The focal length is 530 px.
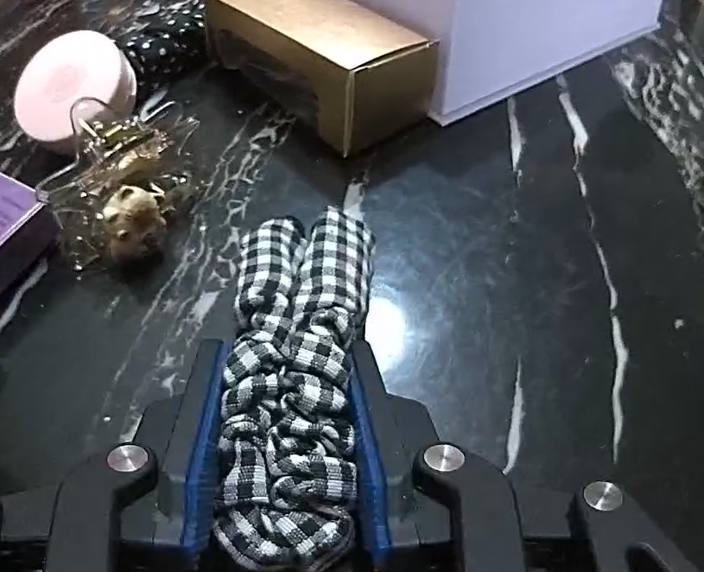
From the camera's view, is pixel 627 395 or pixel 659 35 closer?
pixel 627 395

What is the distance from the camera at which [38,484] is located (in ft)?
0.359

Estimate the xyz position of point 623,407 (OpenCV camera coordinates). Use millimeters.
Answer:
(74, 34, 128)

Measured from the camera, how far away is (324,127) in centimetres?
18.5

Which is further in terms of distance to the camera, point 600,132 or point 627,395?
point 600,132

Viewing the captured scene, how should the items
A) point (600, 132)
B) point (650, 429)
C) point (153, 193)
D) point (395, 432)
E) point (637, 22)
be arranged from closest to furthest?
point (395, 432) < point (650, 429) < point (153, 193) < point (600, 132) < point (637, 22)

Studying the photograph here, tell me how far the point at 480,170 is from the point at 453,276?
51mm

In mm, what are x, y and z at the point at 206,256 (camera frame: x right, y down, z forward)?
(-44, -9, 158)

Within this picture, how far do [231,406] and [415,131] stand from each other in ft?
0.445

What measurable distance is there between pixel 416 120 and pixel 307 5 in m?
0.063

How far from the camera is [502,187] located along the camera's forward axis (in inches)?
7.11

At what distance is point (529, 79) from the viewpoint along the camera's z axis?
0.219 metres

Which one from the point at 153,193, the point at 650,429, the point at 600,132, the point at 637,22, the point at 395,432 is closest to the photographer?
the point at 395,432

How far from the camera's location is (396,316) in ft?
0.480

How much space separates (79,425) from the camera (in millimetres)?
121

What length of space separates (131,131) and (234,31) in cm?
7.8

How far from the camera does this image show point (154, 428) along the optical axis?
90 millimetres

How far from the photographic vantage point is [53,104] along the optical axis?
0.549 feet

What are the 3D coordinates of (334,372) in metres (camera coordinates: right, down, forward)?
(-0.003, 0.017, 0.105)

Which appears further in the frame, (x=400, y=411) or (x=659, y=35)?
(x=659, y=35)

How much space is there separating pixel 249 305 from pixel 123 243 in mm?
50

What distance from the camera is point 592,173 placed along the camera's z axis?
186 mm

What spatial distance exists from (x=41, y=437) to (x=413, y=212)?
0.130 m
